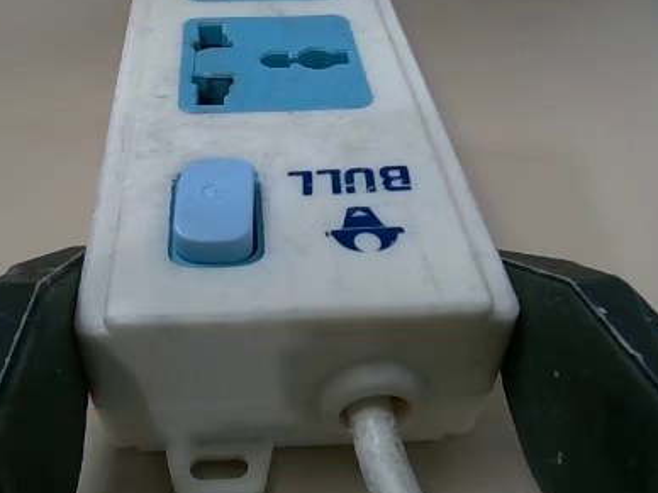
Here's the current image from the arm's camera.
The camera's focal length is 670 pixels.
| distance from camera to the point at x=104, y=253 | 8.2 cm |
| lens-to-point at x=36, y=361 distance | 6.6 cm |
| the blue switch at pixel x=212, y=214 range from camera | 8.3 cm |
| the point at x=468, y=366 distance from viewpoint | 8.7 cm |
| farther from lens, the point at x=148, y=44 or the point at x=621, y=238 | The point at x=621, y=238 |
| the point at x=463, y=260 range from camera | 8.5 cm |
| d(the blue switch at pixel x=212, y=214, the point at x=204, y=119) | 2.5 cm |
